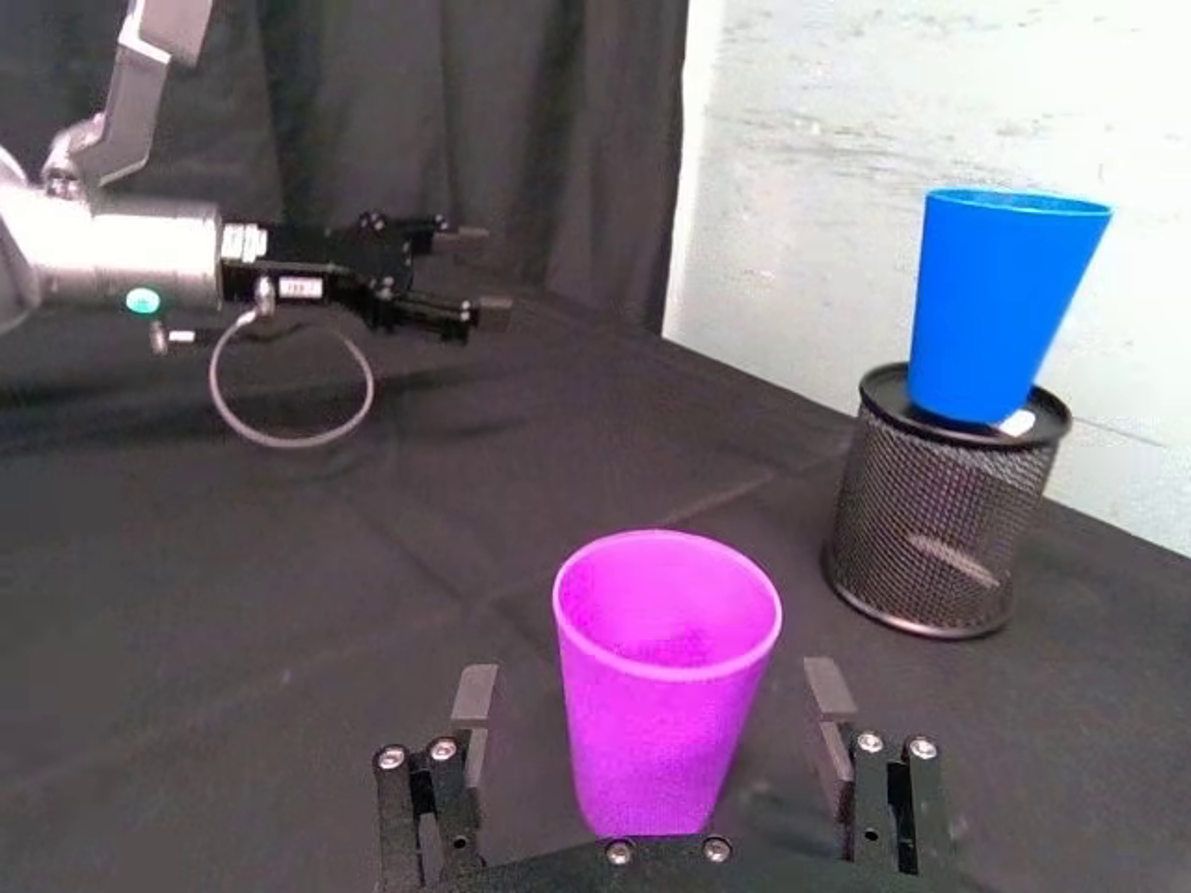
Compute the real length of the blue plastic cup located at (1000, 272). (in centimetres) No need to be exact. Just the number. 9
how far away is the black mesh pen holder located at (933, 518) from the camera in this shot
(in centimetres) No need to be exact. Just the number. 30
